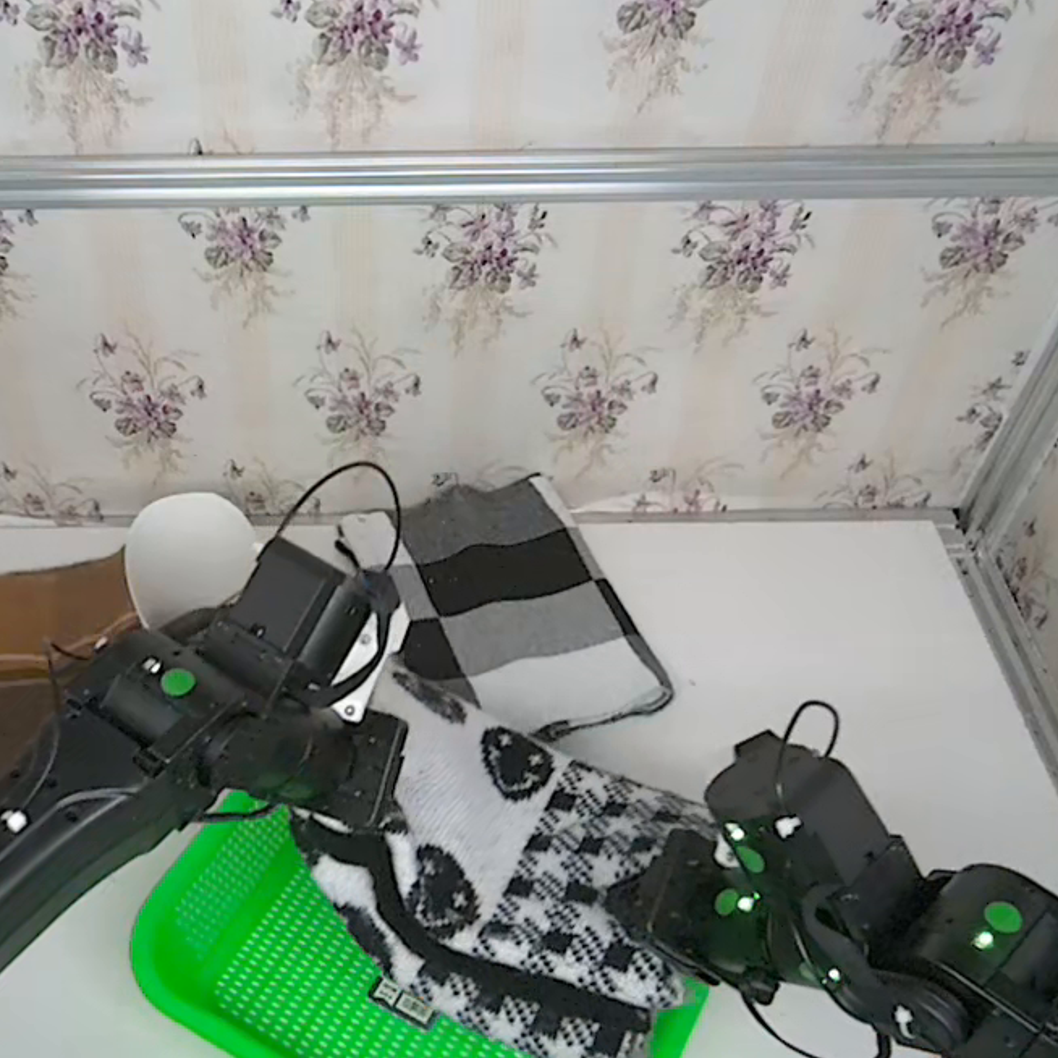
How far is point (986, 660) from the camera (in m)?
1.14
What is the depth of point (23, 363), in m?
1.13
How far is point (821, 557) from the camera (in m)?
1.22
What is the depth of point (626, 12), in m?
0.91
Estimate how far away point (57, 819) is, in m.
0.48
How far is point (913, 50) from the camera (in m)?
0.93
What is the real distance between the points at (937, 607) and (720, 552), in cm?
21.9
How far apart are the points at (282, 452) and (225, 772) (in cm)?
72.2
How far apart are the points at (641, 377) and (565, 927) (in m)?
0.62
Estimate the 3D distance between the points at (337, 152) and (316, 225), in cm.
7.0
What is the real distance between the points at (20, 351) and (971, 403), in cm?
93.7
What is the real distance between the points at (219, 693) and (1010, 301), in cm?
91.6
